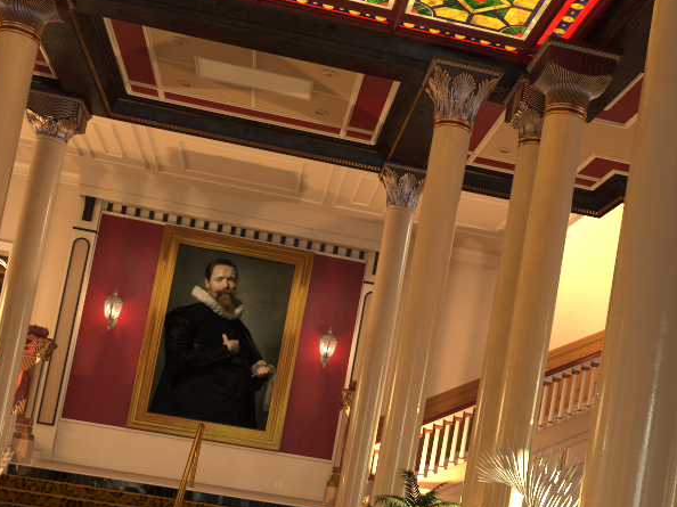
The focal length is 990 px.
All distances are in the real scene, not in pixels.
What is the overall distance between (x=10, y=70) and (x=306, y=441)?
919 centimetres

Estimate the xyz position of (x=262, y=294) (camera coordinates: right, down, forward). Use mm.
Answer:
(-1266, 715, 17047)

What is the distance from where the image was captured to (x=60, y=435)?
16260 millimetres

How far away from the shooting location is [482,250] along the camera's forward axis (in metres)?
17.6

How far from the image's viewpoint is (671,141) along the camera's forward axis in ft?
11.3

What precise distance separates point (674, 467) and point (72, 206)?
1526 cm

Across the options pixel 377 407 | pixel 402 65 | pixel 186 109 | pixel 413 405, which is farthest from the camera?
pixel 186 109

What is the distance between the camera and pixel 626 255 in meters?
3.46

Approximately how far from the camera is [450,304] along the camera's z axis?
17.6 m

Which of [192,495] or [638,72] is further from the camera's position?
[192,495]

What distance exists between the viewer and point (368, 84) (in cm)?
1110

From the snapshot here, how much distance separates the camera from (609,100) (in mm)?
9574

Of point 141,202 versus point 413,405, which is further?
point 141,202

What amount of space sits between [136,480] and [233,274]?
4920 millimetres

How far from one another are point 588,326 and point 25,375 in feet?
32.2

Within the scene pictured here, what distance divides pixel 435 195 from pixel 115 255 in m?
9.03

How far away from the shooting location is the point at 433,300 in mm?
9003

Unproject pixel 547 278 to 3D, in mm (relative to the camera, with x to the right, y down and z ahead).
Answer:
(1760, 208, 8273)

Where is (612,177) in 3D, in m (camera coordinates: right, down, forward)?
(3.41, -0.95, 12.41)

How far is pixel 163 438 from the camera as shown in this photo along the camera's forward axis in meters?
16.4

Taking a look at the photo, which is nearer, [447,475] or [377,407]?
[377,407]

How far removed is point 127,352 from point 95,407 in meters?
1.03

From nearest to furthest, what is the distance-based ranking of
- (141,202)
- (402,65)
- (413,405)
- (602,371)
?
(602,371), (413,405), (402,65), (141,202)
